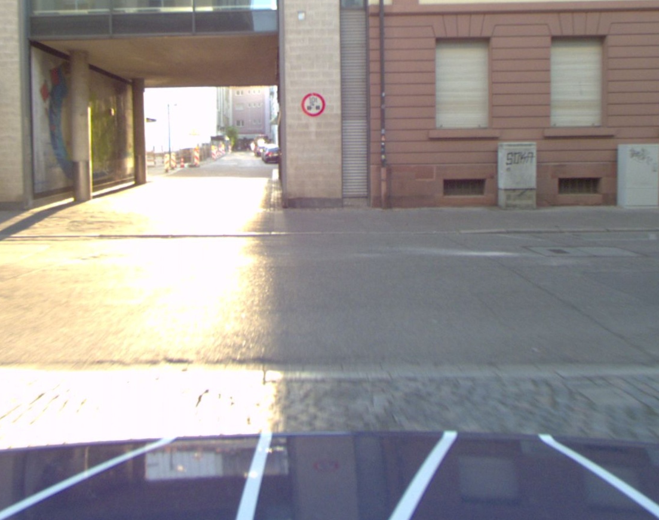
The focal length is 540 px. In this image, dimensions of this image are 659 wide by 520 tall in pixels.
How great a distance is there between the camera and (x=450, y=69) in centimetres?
1282

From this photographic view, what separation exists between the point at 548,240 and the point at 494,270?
10.5 feet

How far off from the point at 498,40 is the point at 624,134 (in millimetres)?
3678

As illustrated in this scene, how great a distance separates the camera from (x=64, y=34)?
11.7 m

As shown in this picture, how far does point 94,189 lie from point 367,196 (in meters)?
9.43

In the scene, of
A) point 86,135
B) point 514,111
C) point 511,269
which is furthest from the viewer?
point 86,135

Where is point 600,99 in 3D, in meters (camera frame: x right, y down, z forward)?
(6.32, -3.86, 13.27)

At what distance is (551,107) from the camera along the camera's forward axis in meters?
13.2

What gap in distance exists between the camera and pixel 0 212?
12.3m

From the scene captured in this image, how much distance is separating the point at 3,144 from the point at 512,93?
1218cm

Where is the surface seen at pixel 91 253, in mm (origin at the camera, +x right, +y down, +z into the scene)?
(-4193, -104, 9165)

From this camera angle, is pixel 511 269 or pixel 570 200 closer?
pixel 511 269

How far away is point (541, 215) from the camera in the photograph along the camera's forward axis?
1324 centimetres

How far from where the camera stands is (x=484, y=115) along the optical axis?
1313cm

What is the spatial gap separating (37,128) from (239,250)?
724cm

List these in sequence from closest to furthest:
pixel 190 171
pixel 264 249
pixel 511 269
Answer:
1. pixel 511 269
2. pixel 264 249
3. pixel 190 171

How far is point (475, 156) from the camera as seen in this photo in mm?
13102

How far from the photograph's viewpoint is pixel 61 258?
8.72m

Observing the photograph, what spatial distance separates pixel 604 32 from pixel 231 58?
9596 mm

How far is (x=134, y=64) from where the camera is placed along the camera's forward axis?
15.8 m

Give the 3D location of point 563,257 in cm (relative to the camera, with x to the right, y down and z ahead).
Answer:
(364, -12, 932)

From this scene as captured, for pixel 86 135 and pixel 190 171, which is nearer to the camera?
pixel 86 135
